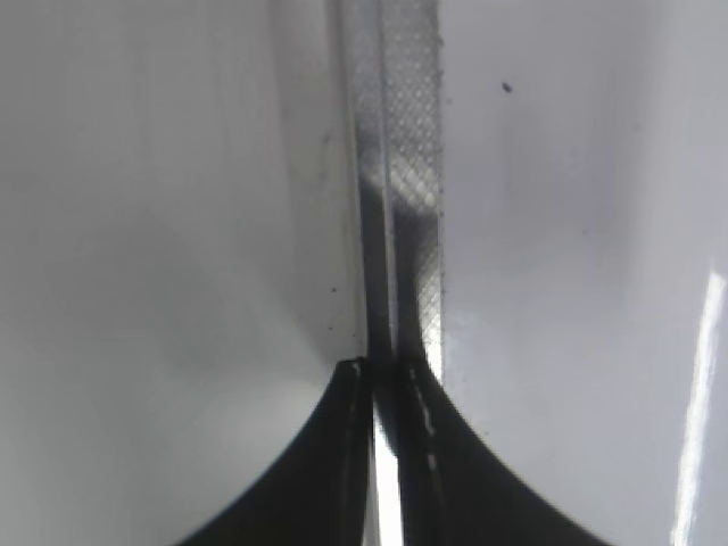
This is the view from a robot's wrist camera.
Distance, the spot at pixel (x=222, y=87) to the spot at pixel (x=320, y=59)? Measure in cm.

The distance is about 1.7 centimetres.

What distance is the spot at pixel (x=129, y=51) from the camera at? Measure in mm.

It's roughly 89 millimetres from the lens.

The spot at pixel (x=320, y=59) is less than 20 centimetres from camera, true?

Yep.

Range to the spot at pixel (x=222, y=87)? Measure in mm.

Roughly 92 millimetres from the viewpoint.

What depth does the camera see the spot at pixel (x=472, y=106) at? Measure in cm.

Depth: 9.8 centimetres.

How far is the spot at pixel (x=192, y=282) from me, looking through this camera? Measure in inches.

Around 4.0 inches.

